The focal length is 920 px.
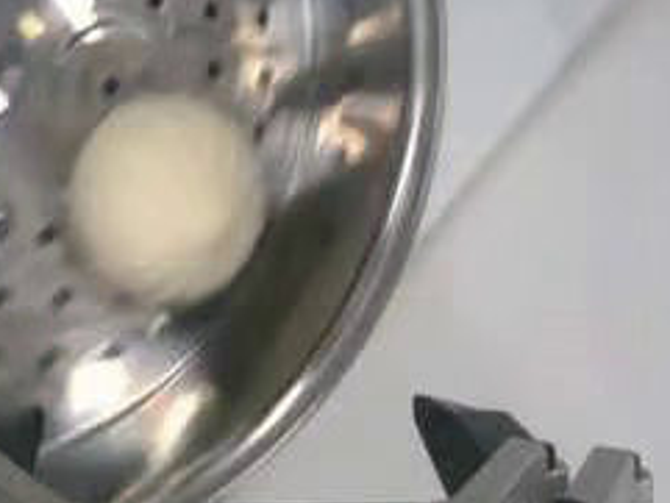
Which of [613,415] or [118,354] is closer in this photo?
[118,354]

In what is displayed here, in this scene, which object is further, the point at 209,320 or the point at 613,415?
the point at 613,415

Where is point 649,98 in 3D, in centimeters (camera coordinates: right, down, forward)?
(20.4, -10.2, 63.8)

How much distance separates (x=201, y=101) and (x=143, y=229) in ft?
0.19

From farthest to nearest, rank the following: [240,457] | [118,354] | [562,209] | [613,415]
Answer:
[562,209] → [613,415] → [118,354] → [240,457]

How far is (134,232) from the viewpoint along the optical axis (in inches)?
12.16

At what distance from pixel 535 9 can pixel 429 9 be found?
0.37 metres

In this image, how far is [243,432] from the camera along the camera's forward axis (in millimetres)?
313

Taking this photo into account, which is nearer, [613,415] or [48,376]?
[48,376]

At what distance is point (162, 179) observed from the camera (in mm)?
310

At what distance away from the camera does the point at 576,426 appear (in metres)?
0.49

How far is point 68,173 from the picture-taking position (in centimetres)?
32.0

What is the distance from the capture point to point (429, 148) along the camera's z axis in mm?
333

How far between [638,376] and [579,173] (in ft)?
0.55

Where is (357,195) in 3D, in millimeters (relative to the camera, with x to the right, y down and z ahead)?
(7, -21, 350)

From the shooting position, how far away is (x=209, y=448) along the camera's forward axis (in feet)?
1.03

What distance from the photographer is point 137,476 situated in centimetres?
31.6

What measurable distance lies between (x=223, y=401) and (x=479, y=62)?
1.273 feet

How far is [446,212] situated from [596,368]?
17.4 cm

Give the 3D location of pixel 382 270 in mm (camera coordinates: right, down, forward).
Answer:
(16, 7, 339)

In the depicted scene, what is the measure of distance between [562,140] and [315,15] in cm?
32.9

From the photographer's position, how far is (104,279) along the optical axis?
1.073 feet

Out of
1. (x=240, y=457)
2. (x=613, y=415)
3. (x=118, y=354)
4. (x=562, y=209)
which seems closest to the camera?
(x=240, y=457)
